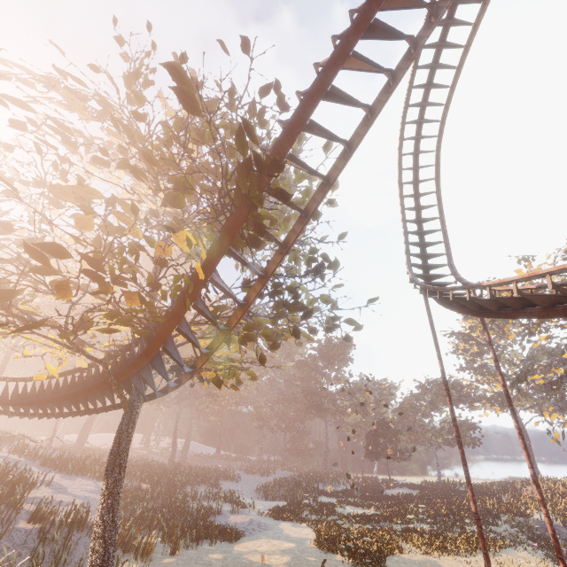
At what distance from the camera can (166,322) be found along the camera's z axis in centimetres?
777

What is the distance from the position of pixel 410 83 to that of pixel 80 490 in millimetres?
35367

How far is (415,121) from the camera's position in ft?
53.8

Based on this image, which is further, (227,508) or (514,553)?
(227,508)

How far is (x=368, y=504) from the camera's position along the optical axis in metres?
29.2

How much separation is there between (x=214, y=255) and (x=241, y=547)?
18.8 m

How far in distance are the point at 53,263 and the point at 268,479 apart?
1846 inches

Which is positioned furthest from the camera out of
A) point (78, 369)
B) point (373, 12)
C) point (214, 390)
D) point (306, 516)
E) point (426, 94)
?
point (214, 390)

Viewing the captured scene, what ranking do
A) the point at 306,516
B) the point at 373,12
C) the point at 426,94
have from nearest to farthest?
the point at 373,12 → the point at 426,94 → the point at 306,516

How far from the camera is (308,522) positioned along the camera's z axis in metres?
21.9

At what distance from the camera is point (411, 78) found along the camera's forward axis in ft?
47.9

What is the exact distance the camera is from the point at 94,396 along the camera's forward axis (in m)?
12.6

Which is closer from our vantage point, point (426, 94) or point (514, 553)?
point (426, 94)

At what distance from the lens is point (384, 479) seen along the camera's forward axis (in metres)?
50.5

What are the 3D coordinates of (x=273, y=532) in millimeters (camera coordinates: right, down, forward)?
(-710, 17312, 19750)

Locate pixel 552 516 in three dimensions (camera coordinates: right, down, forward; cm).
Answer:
(2442, 2120, 2575)

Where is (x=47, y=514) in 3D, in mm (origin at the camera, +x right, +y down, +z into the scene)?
(-12180, 11906, 14625)

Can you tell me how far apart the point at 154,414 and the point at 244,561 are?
72.1 m

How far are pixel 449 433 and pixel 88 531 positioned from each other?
205 ft

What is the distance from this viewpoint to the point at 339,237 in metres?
8.66

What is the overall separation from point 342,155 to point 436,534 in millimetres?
26213

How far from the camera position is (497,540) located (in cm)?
1847

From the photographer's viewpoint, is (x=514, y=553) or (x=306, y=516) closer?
(x=514, y=553)
